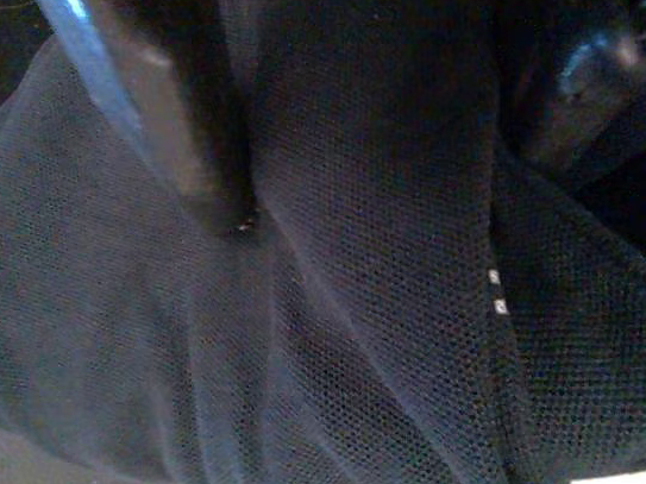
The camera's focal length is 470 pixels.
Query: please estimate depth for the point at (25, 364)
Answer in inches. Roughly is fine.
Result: 5
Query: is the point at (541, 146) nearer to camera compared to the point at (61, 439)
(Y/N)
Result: Y
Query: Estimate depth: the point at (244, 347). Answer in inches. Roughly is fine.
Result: 4
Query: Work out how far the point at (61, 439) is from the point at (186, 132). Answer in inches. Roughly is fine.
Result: 4
